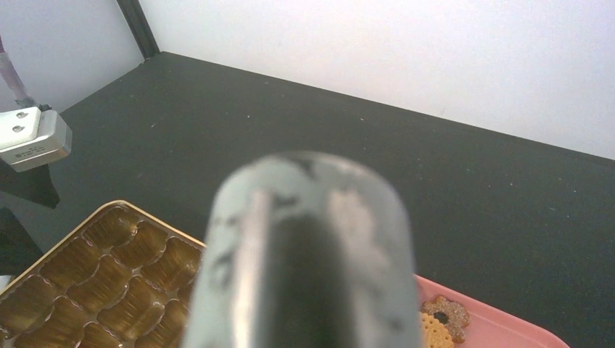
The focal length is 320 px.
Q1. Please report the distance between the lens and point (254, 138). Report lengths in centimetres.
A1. It's about 45.2 cm away.

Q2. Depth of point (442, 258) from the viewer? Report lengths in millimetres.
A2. Looks like 306 mm.

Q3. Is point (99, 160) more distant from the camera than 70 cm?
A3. no

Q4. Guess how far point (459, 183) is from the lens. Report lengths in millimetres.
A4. The camera is 367 mm from point (459, 183).

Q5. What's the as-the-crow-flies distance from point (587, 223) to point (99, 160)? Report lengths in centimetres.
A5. Around 60.2 cm, point to point.

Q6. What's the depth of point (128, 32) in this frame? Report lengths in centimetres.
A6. Estimated at 67.5 cm.

